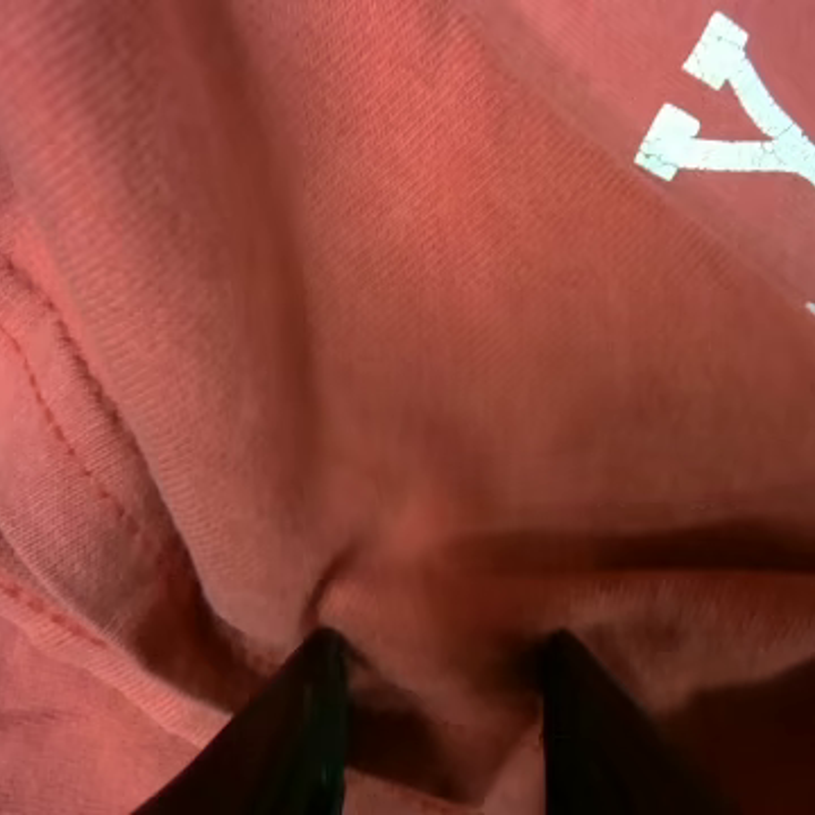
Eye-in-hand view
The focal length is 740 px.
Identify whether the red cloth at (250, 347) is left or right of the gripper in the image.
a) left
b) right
a
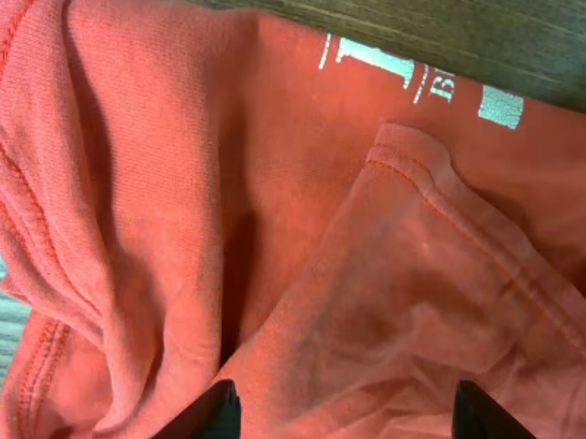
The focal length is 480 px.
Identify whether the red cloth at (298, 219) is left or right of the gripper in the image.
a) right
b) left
b
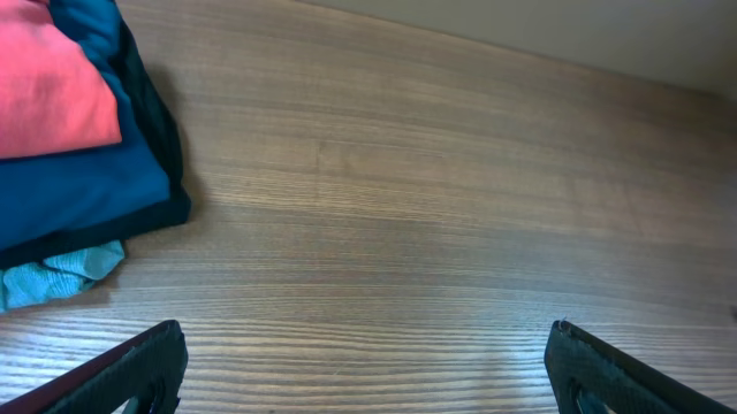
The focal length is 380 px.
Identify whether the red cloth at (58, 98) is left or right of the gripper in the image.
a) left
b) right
a
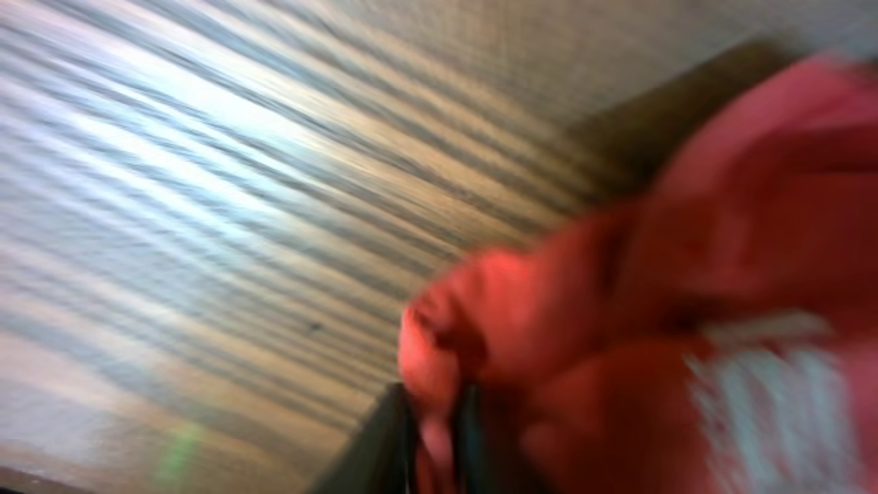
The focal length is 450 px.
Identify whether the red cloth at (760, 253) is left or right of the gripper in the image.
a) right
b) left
a
